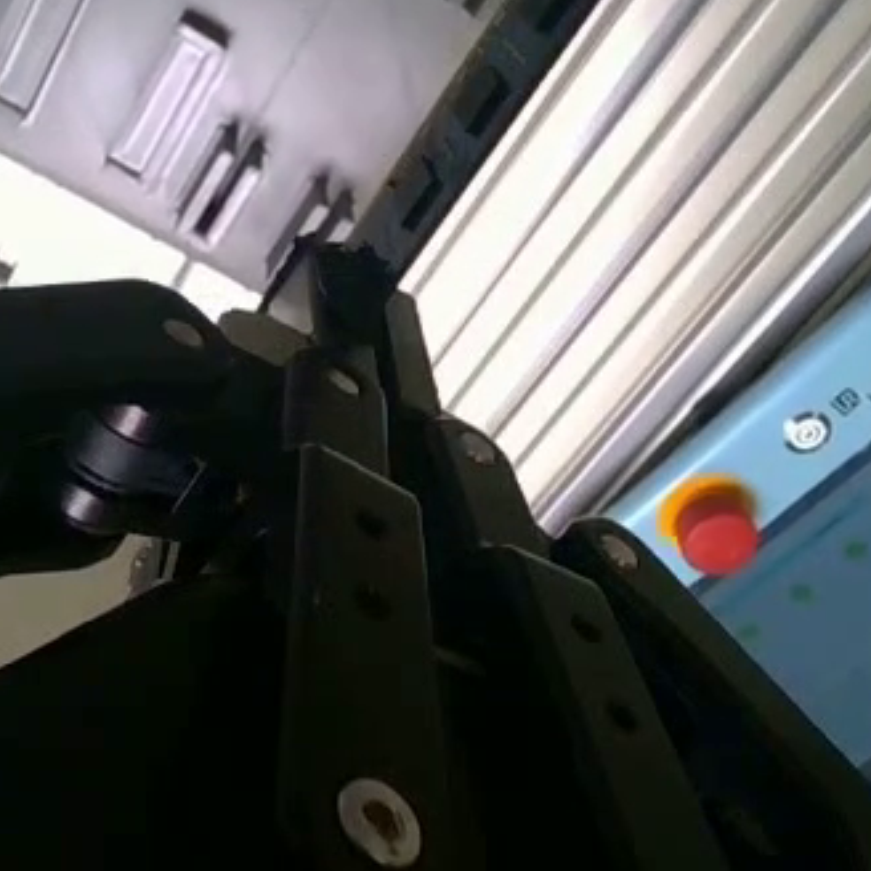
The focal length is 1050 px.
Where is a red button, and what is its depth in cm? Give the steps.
Pixel: (715, 527)
Edges: (704, 496), (730, 571)
Span in the image = √((730 - 704)² + (571 - 496)²) = 79 px
Actual span ≈ 3.0 cm
Distance = focal length · actual span / span in the image = 1050 · 3.0 / 79 = 39.9 cm
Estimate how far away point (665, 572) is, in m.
0.12
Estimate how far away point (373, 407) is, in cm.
12.0
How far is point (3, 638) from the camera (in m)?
0.48
